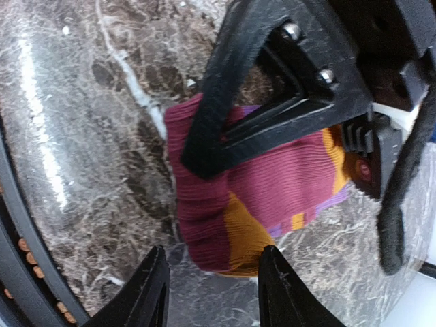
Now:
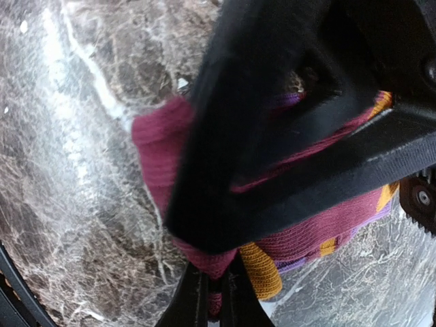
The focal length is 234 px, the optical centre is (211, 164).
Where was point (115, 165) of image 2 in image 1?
[142, 141]
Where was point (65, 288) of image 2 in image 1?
[90, 254]
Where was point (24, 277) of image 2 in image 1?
[50, 248]
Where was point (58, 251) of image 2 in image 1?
[87, 217]
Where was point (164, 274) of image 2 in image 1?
[176, 233]
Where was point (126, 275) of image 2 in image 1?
[145, 235]
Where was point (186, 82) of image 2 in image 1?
[193, 82]
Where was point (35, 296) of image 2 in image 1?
[58, 267]
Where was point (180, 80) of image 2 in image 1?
[189, 80]
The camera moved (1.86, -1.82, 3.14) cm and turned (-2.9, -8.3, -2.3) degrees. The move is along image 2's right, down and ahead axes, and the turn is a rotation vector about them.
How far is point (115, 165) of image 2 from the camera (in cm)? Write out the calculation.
Same point in image 1: (142, 141)
Lens distortion: too large to triangulate
Estimated depth ≈ 8.1 cm
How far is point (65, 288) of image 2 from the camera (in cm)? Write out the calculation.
Same point in image 1: (90, 254)
Lens distortion: too large to triangulate
Estimated depth ≈ 8.3 cm
